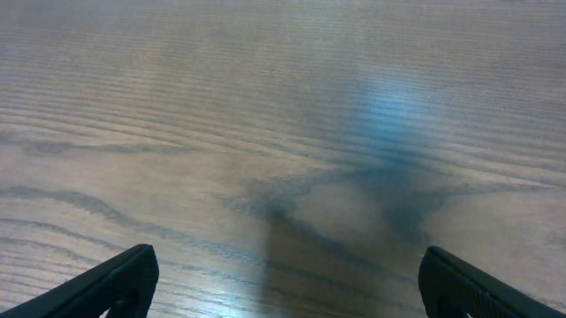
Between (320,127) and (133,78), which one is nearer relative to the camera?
(320,127)

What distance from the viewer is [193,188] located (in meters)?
0.22

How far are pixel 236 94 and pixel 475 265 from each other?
21.3 centimetres

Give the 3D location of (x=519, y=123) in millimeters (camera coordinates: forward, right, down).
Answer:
(211, 174, -27)

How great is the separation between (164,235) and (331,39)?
21.6cm

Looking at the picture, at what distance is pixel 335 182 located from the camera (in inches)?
8.17

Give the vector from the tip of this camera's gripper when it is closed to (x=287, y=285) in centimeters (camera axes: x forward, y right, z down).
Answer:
(8.8, 0.3, 4.7)

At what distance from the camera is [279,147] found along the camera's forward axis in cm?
22.3

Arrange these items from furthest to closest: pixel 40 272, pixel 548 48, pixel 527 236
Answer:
pixel 548 48
pixel 40 272
pixel 527 236

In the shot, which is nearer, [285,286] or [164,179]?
[285,286]

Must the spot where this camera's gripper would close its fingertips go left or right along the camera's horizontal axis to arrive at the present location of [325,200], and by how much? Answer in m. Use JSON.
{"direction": "right", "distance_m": 0.030}

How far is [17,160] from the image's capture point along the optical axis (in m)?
0.24

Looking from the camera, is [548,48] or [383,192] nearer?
[383,192]

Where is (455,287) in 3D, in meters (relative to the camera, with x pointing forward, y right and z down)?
(0.074, 0.044, 0.033)

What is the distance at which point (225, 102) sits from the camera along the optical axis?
0.803 ft

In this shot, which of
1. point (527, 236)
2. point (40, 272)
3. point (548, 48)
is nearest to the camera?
point (527, 236)

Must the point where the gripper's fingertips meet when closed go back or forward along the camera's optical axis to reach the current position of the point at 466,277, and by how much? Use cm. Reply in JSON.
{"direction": "back", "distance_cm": 2.5}

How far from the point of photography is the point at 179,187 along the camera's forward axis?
21.8cm

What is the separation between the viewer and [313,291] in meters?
0.18

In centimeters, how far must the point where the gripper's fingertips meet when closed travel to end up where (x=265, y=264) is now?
10.2

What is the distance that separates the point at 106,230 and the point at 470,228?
25.4 centimetres

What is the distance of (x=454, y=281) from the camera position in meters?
0.07

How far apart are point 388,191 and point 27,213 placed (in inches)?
10.83

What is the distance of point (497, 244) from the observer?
0.18 meters

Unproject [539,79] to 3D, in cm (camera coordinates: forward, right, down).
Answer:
(22.4, 20.0, -6.3)

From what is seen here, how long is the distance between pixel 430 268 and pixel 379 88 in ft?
0.58

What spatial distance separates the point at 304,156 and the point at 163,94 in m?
0.14
